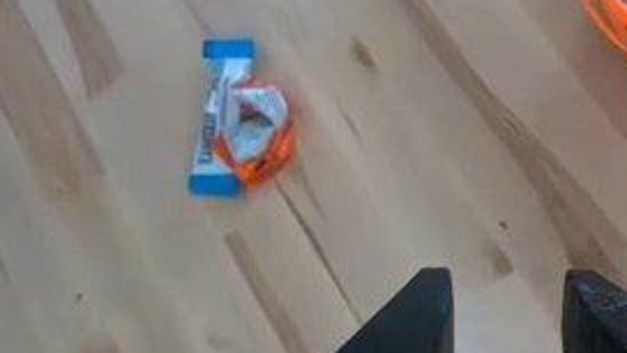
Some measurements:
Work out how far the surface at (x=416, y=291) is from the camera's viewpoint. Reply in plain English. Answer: The depth of the surface at (x=416, y=291) is 9 cm.
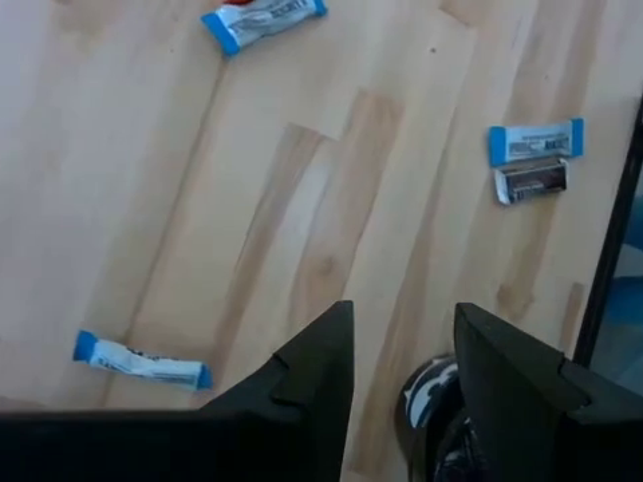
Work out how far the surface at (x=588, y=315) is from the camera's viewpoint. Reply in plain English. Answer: The depth of the surface at (x=588, y=315) is 39 cm.
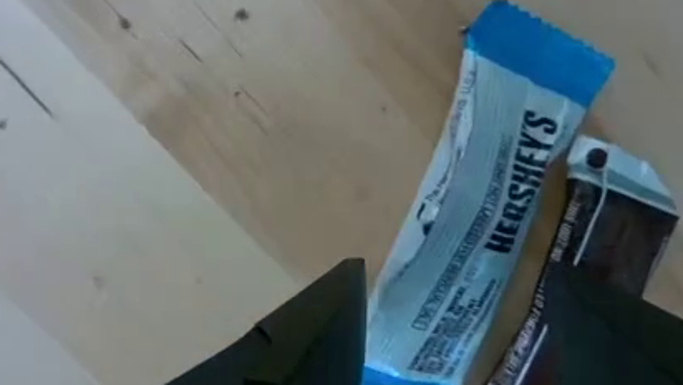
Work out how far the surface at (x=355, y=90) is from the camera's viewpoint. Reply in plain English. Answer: The depth of the surface at (x=355, y=90) is 12 cm.
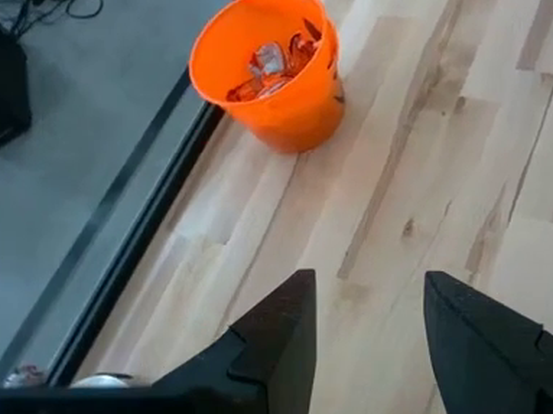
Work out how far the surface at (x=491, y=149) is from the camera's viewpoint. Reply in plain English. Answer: The depth of the surface at (x=491, y=149) is 43 cm.
